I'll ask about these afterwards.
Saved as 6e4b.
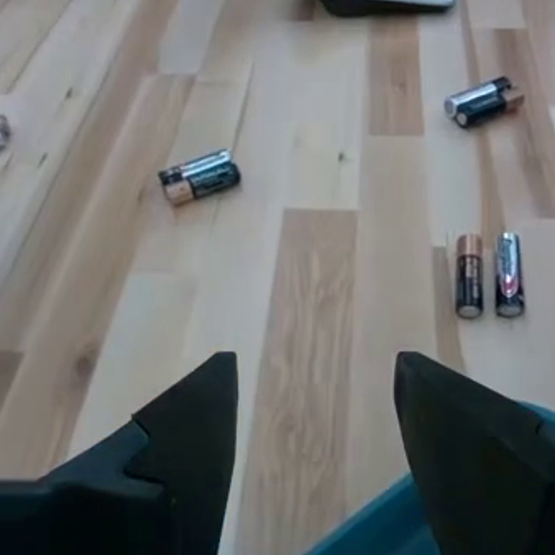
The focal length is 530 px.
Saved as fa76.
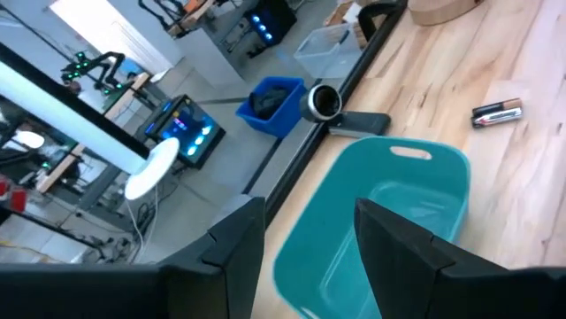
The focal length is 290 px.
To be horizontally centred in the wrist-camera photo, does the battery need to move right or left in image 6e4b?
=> Left.
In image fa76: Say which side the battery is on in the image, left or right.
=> Right.
